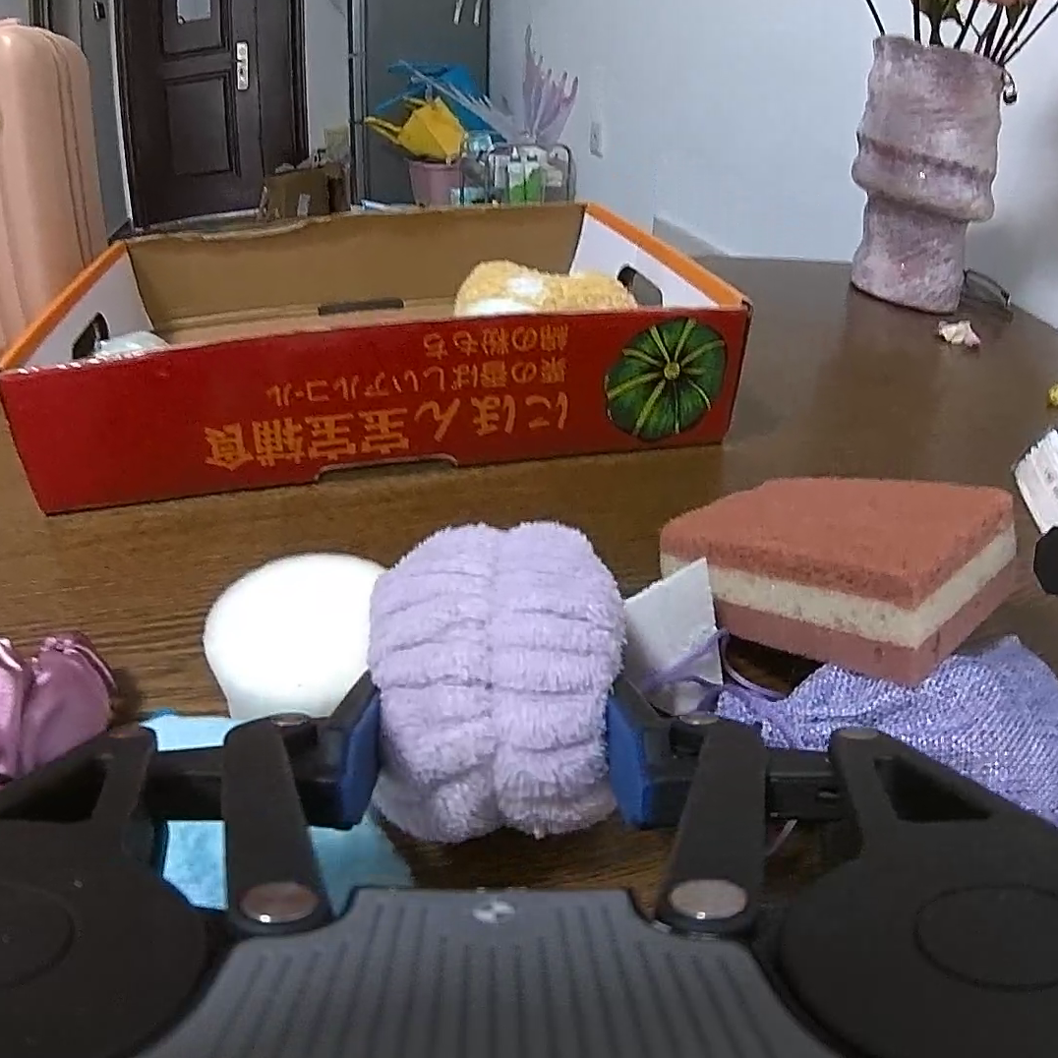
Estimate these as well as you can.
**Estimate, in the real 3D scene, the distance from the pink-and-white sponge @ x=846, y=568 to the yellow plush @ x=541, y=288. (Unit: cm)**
~23.7 centimeters.

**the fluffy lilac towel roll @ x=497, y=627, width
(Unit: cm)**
~4.5 centimeters.

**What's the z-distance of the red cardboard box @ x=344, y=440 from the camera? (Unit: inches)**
~11.7 inches.

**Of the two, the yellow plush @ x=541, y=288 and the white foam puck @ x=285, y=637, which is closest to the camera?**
The white foam puck.

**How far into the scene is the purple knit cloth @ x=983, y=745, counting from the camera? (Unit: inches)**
~5.6 inches.

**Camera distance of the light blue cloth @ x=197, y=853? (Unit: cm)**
~12.9 centimeters.

